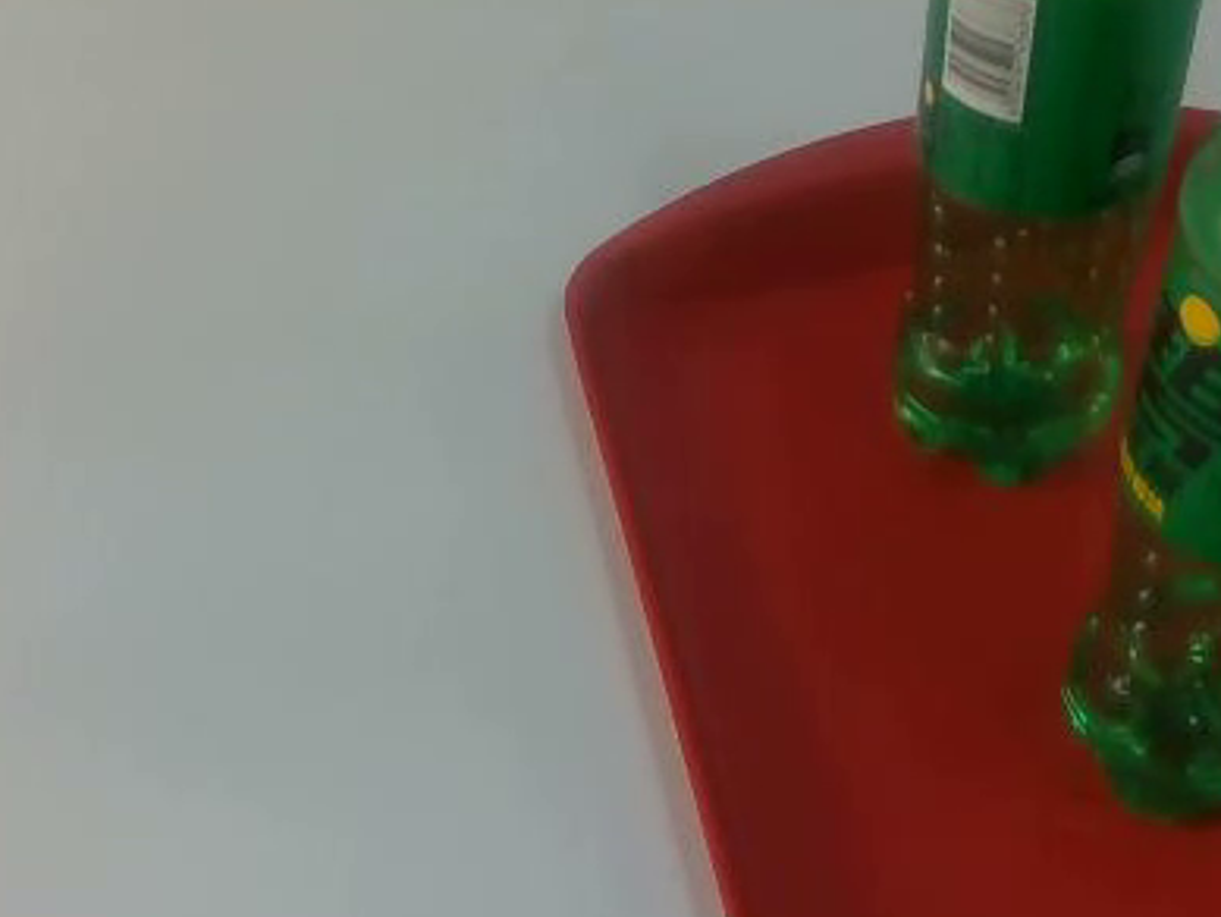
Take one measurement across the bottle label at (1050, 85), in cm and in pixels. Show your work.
Real size: about 5.8 cm
Opposite edges: (925, 83), (1182, 89)
Size in the image = sqrt((1182 - 925)^2 + (89 - 83)^2) = 257 px
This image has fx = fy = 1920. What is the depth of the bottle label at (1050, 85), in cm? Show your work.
Distance = focal length * real size / size in the image = 1920 * 5.8 / 257 = 43.3 cm
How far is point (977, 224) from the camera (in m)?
0.475
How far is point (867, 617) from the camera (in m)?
0.509
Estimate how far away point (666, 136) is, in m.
0.648
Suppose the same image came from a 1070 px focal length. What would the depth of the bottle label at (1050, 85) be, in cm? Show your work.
Distance = focal length * real size / size in the image = 1070 * 5.8 / 257 = 24.1 cm
